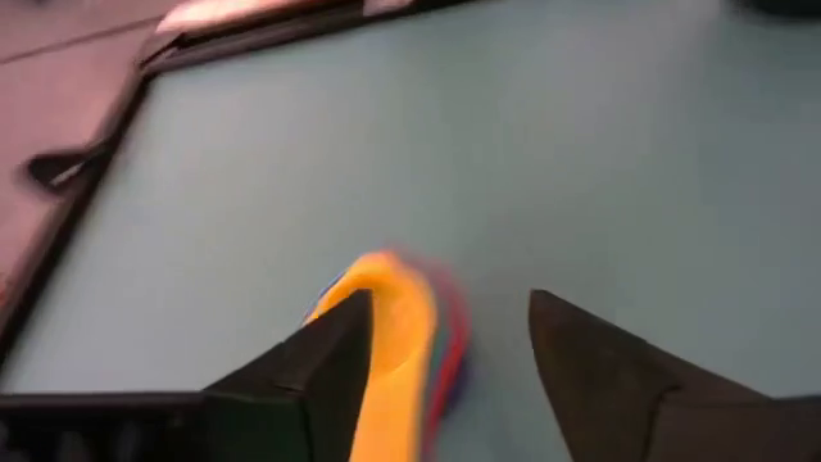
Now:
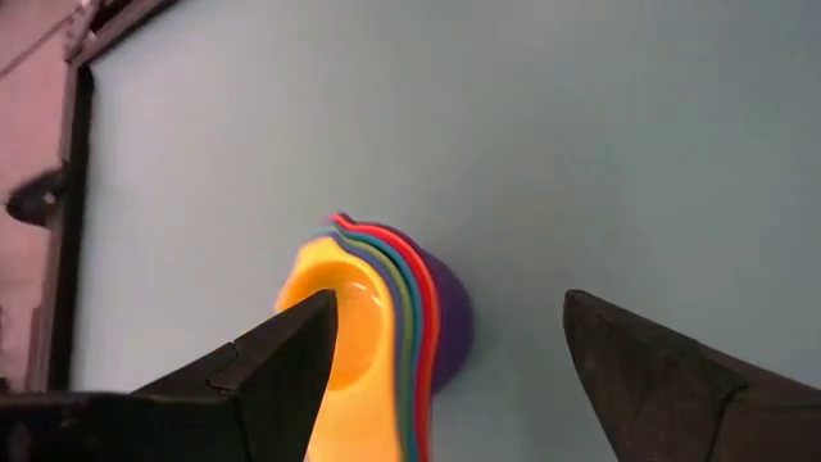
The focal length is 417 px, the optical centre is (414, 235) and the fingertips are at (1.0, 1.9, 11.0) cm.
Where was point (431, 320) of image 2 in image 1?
[460, 337]
